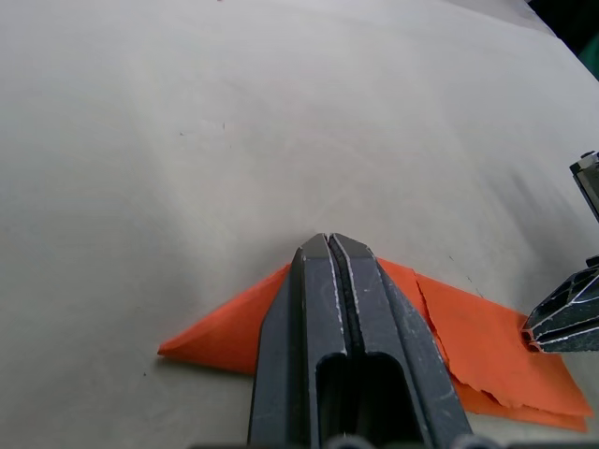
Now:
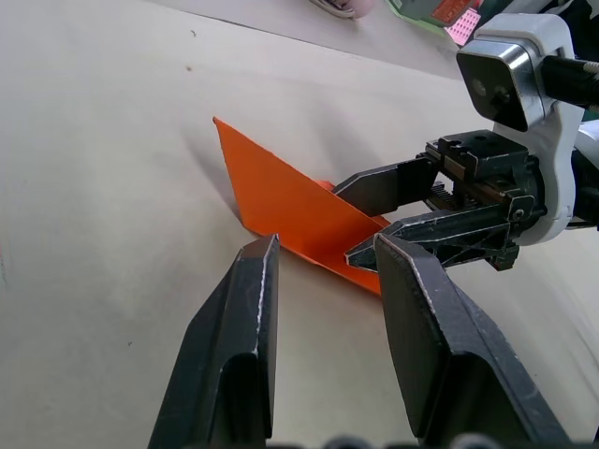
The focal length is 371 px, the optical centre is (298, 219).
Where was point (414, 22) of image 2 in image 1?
out of view
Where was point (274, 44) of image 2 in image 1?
out of view
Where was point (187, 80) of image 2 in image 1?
[219, 15]
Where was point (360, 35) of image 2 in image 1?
out of view
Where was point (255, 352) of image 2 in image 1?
on the gripper
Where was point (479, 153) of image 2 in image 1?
out of view
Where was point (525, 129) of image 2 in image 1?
out of view
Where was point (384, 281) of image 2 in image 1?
on the gripper
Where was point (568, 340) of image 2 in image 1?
out of view
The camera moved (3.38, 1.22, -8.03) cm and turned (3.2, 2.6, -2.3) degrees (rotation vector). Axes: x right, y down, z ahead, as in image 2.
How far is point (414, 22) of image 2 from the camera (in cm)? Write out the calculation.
In image 1: out of view, so can't triangulate
Depth ≈ 63.0 cm
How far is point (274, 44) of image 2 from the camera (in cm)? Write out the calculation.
In image 1: out of view, so can't triangulate
Depth ≈ 31.8 cm
